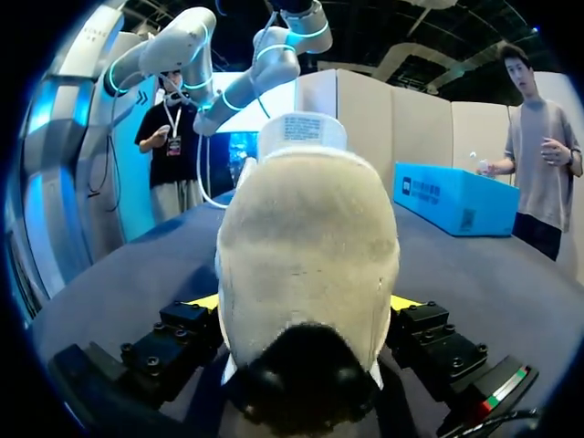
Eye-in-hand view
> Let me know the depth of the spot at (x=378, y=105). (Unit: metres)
1.593
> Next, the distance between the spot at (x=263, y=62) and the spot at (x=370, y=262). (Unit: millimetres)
502
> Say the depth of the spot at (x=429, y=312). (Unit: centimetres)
6.6
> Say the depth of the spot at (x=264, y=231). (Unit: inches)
2.4
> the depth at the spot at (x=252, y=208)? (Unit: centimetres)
6.2
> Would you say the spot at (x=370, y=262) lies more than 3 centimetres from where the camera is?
yes
